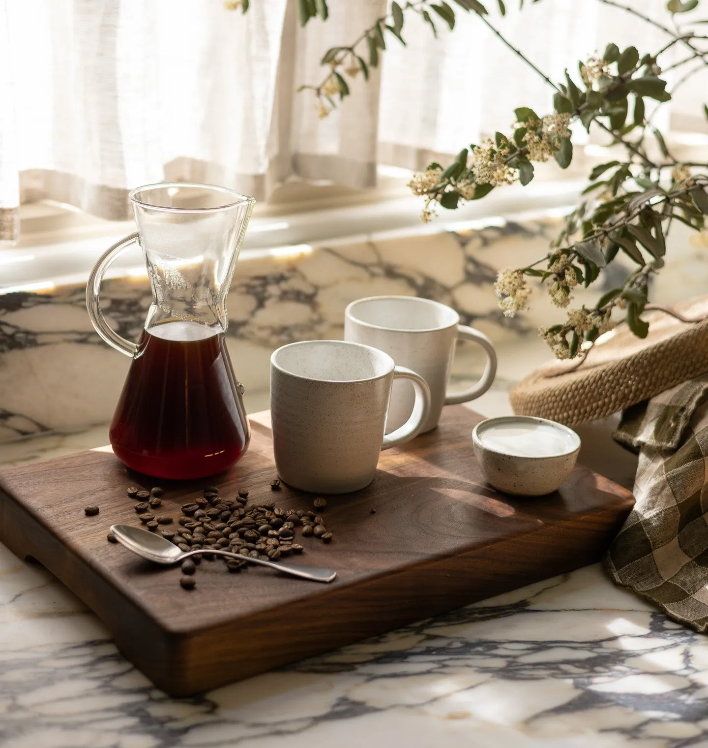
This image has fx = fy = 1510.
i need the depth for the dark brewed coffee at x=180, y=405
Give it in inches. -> roughly 40.4 inches
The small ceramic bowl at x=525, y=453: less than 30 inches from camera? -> no
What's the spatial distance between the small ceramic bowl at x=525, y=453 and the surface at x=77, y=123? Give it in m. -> roughly 0.435 metres
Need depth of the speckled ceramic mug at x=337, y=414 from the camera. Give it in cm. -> roughly 101.4 centimetres
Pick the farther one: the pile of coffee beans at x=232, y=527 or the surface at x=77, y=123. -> the surface at x=77, y=123
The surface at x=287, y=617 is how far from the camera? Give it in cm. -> roughly 91.8 centimetres
